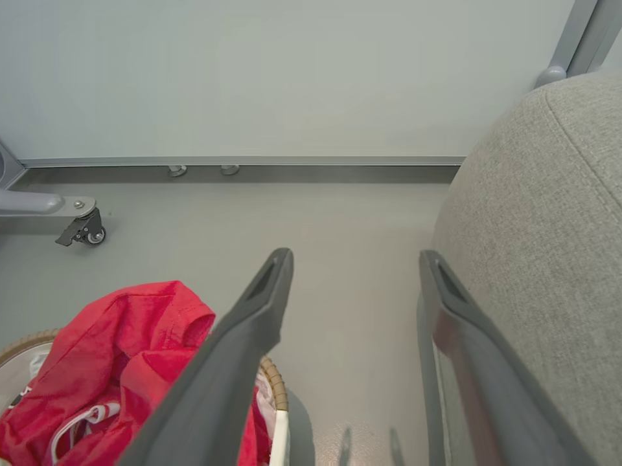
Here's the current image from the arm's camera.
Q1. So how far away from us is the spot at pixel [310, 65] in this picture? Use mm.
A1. 461 millimetres

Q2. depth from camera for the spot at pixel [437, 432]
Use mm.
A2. 344 millimetres

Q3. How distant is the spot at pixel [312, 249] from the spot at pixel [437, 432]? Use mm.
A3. 308 millimetres

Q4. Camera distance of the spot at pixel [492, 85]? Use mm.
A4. 445 millimetres

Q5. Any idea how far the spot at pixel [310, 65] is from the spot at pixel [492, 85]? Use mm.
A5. 273 millimetres

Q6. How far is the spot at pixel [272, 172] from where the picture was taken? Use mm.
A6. 685 millimetres

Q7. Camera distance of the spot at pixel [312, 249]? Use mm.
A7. 534 millimetres

